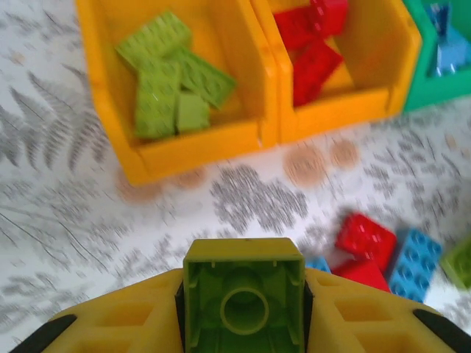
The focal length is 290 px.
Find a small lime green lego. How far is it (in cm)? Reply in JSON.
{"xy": [165, 33], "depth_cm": 25.5}
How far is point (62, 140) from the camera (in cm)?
24.3
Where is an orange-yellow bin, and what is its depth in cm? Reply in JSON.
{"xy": [229, 40], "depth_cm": 24.9}
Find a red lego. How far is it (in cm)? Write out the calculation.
Pixel: (362, 238)
Endpoints: (342, 227), (391, 253)
Apparent size = √((391 - 342)² + (253 - 227)²) = 55 px
Real size ≈ 4.6 cm
Depth = focal length · real size / apparent size = 290 · 4.6 / 55 = 24.3 cm
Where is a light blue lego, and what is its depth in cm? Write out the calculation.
Pixel: (417, 257)
Endpoints: (395, 258), (434, 271)
Apparent size = √((434 - 395)² + (271 - 258)²) = 41 px
Real size ≈ 3.2 cm
Depth = focal length · real size / apparent size = 290 · 3.2 / 41 = 22.6 cm
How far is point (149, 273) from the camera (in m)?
0.23
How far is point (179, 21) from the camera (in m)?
0.26
